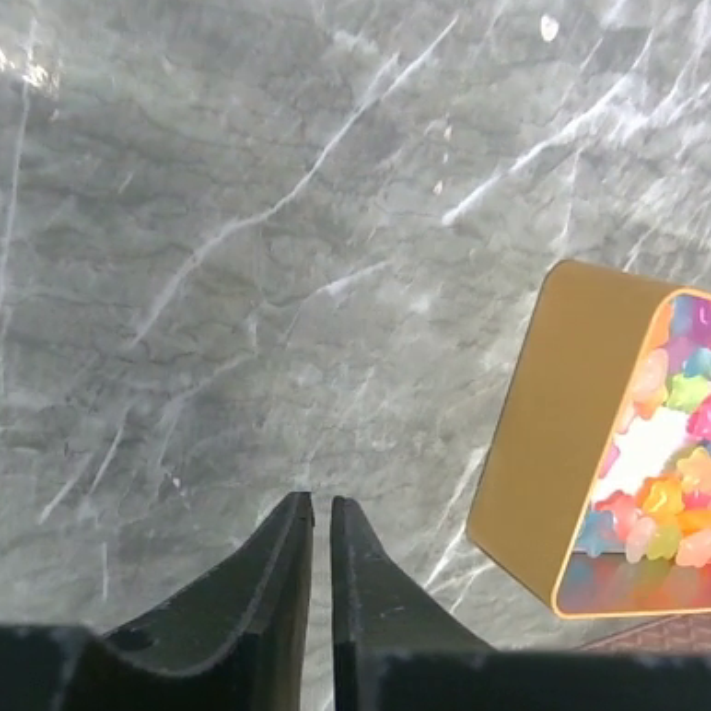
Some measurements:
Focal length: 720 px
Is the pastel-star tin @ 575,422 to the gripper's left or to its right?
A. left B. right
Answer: B
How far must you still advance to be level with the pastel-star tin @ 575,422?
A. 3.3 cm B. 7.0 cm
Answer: B
